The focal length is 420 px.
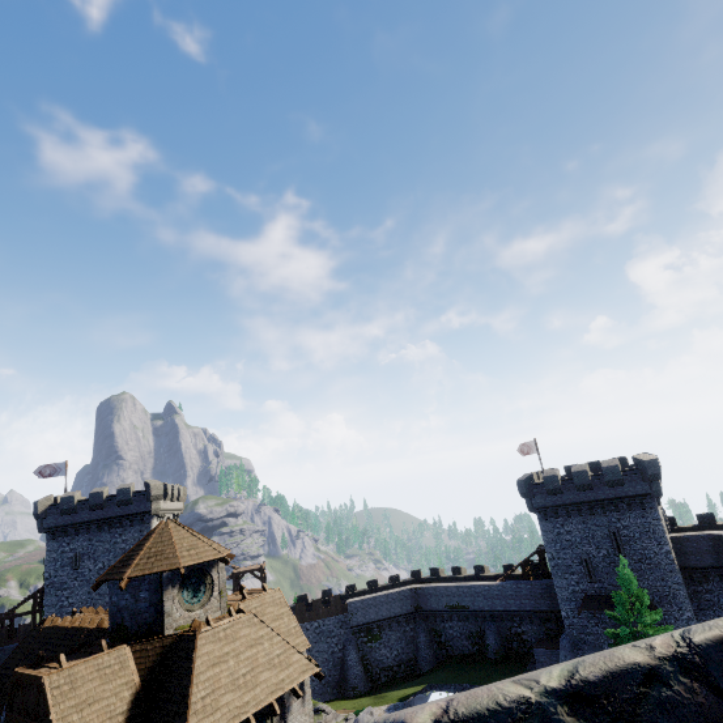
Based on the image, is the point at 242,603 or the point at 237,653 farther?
the point at 242,603

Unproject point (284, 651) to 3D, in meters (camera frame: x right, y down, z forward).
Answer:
(-3.66, 14.09, 19.44)

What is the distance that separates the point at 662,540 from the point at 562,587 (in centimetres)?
936

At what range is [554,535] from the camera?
122 ft

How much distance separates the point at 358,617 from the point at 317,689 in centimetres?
816

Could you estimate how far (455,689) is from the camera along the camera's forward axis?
35.1m

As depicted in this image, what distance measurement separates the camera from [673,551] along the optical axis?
33.7 m

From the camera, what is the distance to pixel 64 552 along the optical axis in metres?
41.5

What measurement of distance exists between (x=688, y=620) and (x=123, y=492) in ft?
170

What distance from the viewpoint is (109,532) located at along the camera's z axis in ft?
140

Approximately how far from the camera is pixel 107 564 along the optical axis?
41613mm

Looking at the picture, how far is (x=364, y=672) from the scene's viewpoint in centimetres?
4417

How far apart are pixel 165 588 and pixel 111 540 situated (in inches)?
1140

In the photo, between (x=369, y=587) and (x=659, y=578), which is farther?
(x=369, y=587)

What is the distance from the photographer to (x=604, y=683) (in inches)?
39.8

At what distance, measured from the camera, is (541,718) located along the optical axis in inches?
38.0

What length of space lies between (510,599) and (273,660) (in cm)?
3159

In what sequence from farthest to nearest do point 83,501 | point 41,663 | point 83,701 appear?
point 83,501, point 41,663, point 83,701

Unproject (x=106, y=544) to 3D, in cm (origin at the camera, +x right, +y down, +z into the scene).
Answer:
(-2556, 1877, 4218)

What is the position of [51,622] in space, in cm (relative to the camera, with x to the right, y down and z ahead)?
(-1958, 1679, 2640)

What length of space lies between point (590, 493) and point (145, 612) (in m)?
34.6

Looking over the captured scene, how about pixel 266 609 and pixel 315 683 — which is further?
pixel 315 683

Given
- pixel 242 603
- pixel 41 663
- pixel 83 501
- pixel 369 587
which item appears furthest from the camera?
pixel 369 587
